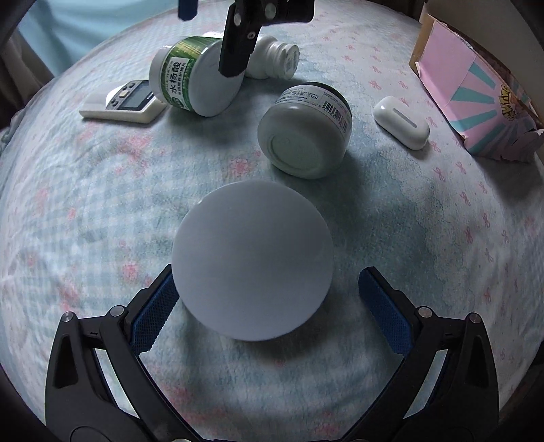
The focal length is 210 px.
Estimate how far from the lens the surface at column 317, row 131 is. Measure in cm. 10.1 cm
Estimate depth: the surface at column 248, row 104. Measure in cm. 16.4 cm
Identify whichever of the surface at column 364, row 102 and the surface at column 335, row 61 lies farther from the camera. the surface at column 335, row 61
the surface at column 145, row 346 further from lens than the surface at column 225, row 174 no
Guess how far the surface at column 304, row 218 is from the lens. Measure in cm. 8.3 cm
